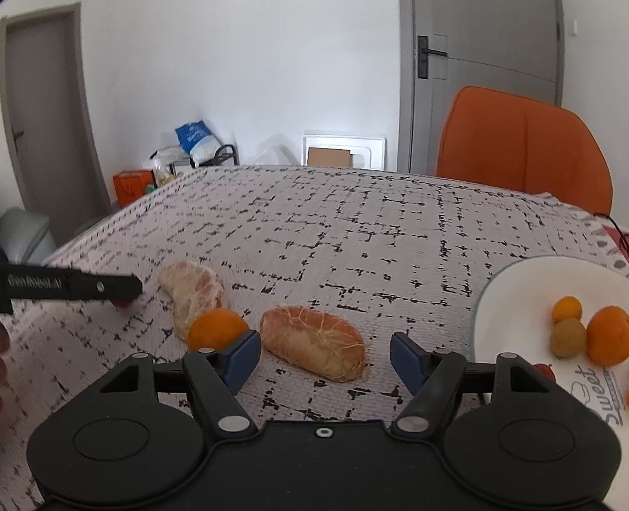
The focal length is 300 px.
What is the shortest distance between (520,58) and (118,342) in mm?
1774

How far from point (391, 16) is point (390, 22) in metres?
0.039

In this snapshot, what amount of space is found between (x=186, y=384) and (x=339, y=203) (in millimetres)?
285

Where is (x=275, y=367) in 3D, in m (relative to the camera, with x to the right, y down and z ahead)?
(-0.023, 0.064, 0.167)

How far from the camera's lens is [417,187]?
384 mm

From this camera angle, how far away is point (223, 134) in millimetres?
1811

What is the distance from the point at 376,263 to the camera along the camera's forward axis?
0.790 feet

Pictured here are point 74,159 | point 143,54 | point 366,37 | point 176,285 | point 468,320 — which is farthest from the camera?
point 74,159

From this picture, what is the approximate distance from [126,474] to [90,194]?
9.421ft

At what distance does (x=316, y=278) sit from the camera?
0.765 ft

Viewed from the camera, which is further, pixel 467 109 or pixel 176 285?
pixel 467 109

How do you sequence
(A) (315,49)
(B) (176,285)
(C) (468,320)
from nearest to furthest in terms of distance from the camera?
1. (C) (468,320)
2. (B) (176,285)
3. (A) (315,49)

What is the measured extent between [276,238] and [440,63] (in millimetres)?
1463

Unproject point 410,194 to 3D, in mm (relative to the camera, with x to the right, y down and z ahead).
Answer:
(117, -75, 356)

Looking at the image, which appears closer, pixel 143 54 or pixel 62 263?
pixel 62 263

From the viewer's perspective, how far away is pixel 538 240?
10.21 inches

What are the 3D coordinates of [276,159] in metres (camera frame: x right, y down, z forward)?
(-0.205, -0.513, 1.574)

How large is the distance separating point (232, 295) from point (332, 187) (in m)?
0.224

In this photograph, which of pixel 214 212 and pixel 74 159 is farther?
pixel 74 159

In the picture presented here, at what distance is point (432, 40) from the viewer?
114.2 centimetres

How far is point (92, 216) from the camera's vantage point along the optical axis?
2172mm

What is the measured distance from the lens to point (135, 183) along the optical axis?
6.700 ft

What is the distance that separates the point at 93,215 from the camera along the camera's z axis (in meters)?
2.170
